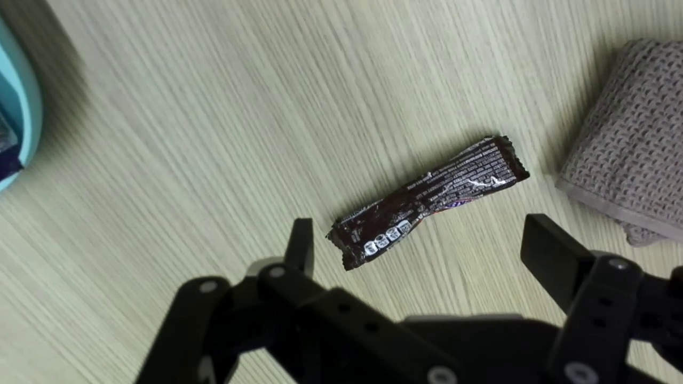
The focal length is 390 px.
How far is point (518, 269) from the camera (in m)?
0.289
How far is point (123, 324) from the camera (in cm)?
30.0
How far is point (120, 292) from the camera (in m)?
0.288
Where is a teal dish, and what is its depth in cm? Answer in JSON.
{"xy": [29, 106], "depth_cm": 20.1}
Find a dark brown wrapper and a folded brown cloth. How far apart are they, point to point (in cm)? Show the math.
Dark brown wrapper: at (427, 200), depth ≈ 23.1 cm
Folded brown cloth: at (635, 143), depth ≈ 21.6 cm
Difference in the image plane ≈ 11.7 cm
Depth difference = 23.1 - 21.6 = 1.5 cm
Total distance = √(difference in the image plane² + depth difference²) = √(11.7² + 1.5²) = 11.8 cm
